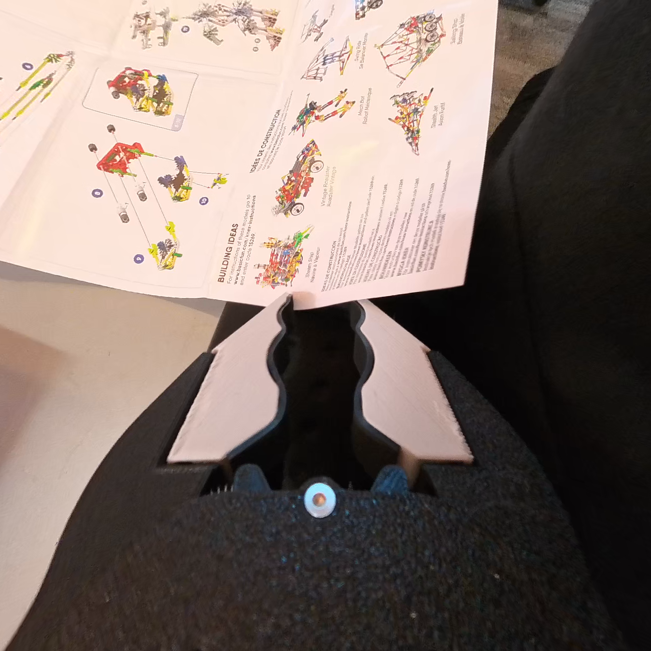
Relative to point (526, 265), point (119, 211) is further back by 6.6 cm.
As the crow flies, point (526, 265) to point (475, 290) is 2.7 cm.
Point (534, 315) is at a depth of 12.1 cm.
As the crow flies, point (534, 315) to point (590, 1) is 264.6 cm.
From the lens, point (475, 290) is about 14.7 cm away.
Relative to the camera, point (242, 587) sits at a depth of 4.1 cm.
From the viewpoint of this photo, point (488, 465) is 6.1 cm away.
